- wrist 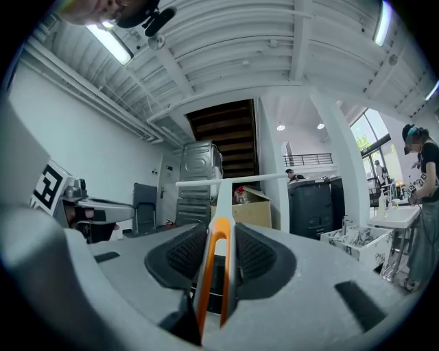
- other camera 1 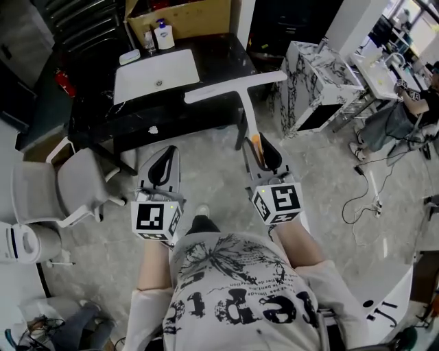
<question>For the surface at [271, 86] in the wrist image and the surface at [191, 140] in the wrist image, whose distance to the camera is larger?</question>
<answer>the surface at [191, 140] in the wrist image</answer>
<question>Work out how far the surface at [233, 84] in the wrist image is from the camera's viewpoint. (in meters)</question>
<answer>around 1.25 meters</answer>
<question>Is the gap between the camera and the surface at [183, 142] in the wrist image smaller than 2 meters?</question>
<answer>nope</answer>
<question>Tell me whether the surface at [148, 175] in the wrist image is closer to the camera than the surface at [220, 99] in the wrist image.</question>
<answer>nope</answer>
